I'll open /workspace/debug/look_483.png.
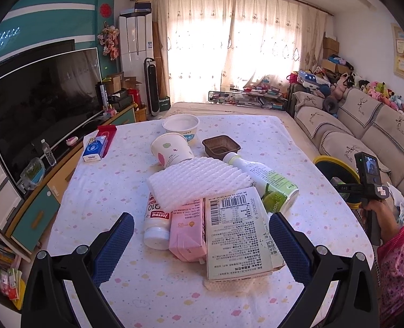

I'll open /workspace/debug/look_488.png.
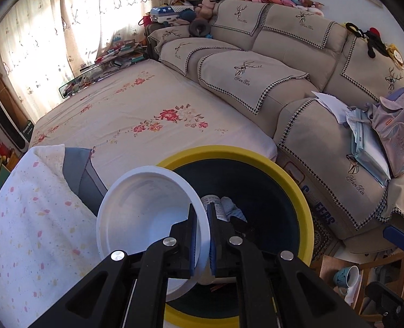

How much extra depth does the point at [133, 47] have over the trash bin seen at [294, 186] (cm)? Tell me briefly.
143 centimetres, approximately.
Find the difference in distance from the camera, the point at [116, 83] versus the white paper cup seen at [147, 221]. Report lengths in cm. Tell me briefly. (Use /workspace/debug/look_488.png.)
It's 127 centimetres farther away.
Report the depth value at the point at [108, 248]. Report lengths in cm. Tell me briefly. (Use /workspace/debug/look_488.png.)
Estimated at 10 centimetres.
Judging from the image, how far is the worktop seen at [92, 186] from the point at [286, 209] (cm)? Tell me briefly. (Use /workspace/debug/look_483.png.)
36 centimetres or so.
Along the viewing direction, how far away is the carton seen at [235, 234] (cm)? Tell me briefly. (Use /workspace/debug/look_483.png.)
I'd say 17 centimetres.
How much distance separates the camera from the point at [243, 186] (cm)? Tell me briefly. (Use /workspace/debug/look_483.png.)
I'd say 23 centimetres.
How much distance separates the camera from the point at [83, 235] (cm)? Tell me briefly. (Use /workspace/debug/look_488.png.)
I'd estimate 14 centimetres.
